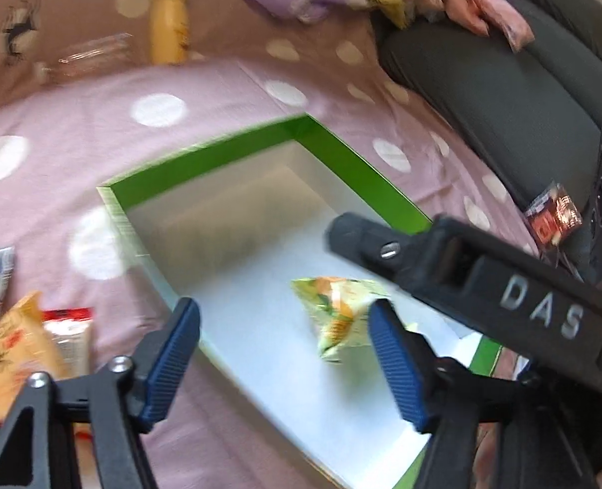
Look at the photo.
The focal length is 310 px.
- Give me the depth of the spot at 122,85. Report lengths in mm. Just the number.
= 332
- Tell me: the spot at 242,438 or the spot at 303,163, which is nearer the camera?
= spot at 242,438
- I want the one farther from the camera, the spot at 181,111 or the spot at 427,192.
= spot at 427,192
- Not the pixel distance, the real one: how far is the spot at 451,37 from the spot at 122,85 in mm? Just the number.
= 765
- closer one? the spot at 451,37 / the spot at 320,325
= spot at 320,325
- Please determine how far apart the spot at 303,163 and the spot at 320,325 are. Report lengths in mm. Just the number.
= 179
